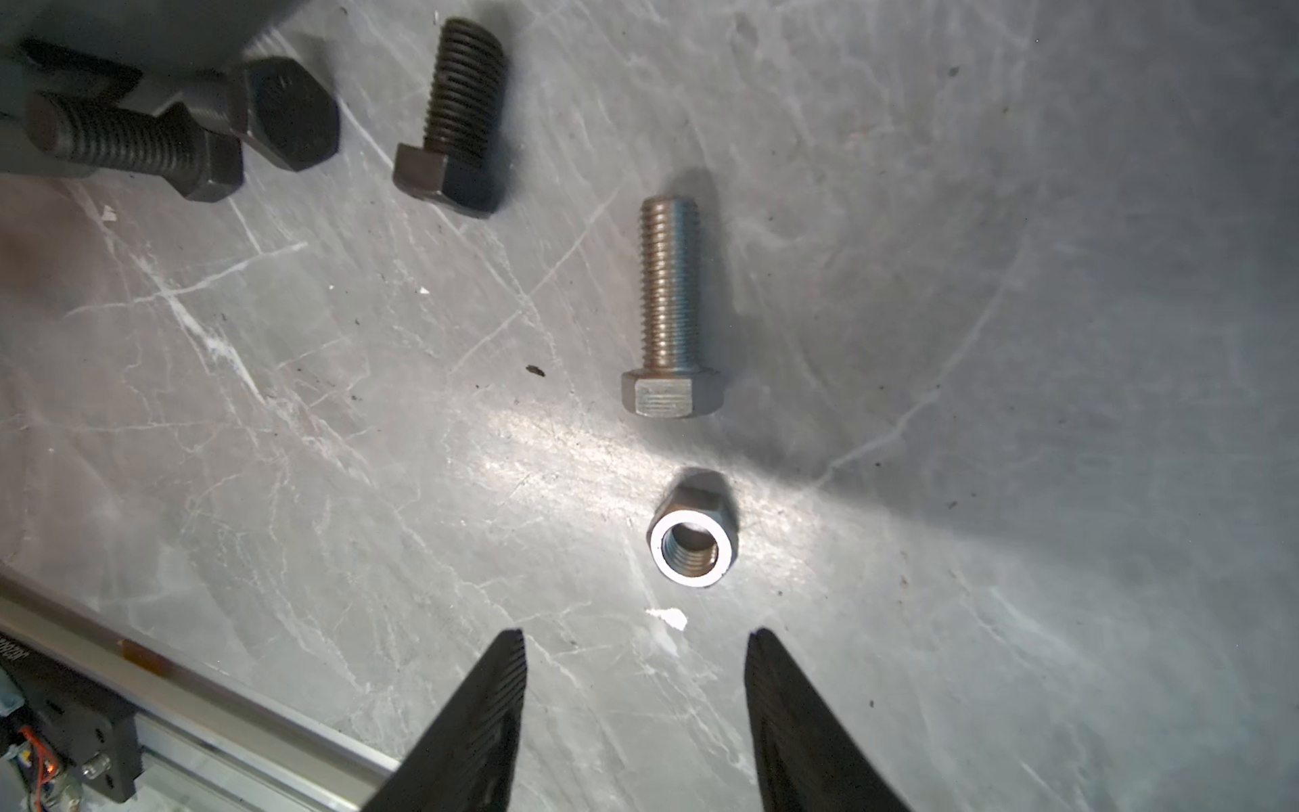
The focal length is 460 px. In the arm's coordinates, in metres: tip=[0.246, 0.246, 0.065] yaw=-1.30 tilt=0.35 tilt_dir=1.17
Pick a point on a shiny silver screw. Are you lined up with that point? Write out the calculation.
Shiny silver screw: at (670, 387)
Spot straight below the gripper: (667, 545)
Gap right in the picture ≈ 0.001 m
Gap up in the picture ≈ 0.046 m
Picture right, in the arm's axes = (cos(yaw), sin(yaw)) = (cos(-1.30), sin(-1.30)) = (0.267, -0.964)
Picture up, in the arm's axes = (-sin(yaw), cos(yaw)) = (0.964, 0.267)
Move = gap right × picture right + gap up × picture up = 0.001 × (0.267, -0.964) + 0.046 × (0.964, 0.267) = (0.045, 0.011) m
New position = tip + move = (0.246, 0.246) + (0.045, 0.011) = (0.291, 0.257) m
Distance to move = √(0.045² + 0.011²) = 0.046 m
Lined up (within 0.02 m)? 0.046 ≥ 0.02, so no
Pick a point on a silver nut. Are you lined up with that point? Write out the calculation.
Silver nut: at (692, 531)
Spot straight below the gripper: (667, 545)
Gap right in the picture ≈ 0.005 m
Gap up in the picture ≈ 0.001 m
Picture right, in the arm's axes = (cos(yaw), sin(yaw)) = (cos(-1.30), sin(-1.30)) = (0.267, -0.964)
Picture up, in the arm's axes = (-sin(yaw), cos(yaw)) = (0.964, 0.267)
Move = gap right × picture right + gap up × picture up = 0.005 × (0.267, -0.964) + 0.001 × (0.964, 0.267) = (0.002, -0.005) m
New position = tip + move = (0.246, 0.246) + (0.002, -0.005) = (0.248, 0.241) m
Distance to move = √(0.002² + (-0.005)²) = 0.005 m
Lined up (within 0.02 m)? 0.005 < 0.02, so yes
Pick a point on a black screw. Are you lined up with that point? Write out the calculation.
Black screw: at (440, 173)
Spot straight below the gripper: (667, 545)
Gap right in the picture ≈ -0.054 m
Gap up in the picture ≈ 0.093 m
Picture right, in the arm's axes = (cos(yaw), sin(yaw)) = (cos(-1.30), sin(-1.30)) = (0.267, -0.964)
Picture up, in the arm's axes = (-sin(yaw), cos(yaw)) = (0.964, 0.267)
Move = gap right × picture right + gap up × picture up = -0.054 × (0.267, -0.964) + 0.093 × (0.964, 0.267) = (0.075, 0.077) m
New position = tip + move = (0.246, 0.246) + (0.075, 0.077) = (0.321, 0.323) m
Distance to move = √(0.075² + 0.077²) = 0.107 m
Lined up (within 0.02 m)? 0.107 ≥ 0.02, so no
